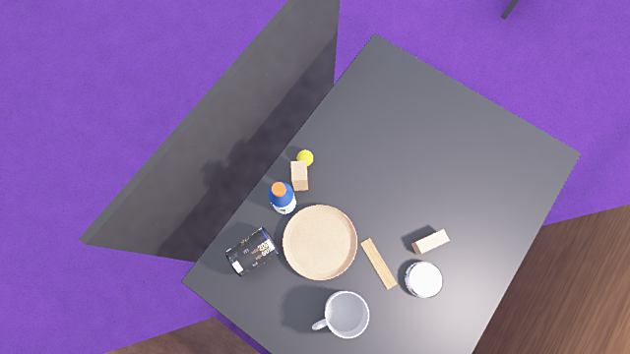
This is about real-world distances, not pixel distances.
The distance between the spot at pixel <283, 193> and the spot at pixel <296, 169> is 9.8 cm.
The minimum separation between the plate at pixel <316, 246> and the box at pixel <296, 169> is 4.9 cm.
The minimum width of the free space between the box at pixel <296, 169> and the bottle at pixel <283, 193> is 1.4 cm.
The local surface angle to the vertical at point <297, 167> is 90°.
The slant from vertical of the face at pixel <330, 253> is 90°.
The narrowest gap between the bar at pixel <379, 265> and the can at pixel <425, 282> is 2.0 cm.
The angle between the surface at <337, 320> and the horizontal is 0°.
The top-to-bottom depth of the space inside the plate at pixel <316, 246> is 1.7 cm.
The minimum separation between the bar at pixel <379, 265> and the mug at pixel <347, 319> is 7.1 cm.
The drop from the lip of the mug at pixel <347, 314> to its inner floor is 9.0 cm.
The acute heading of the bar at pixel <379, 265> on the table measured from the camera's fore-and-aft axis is 27°.
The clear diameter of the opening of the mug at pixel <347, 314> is 9.1 cm.
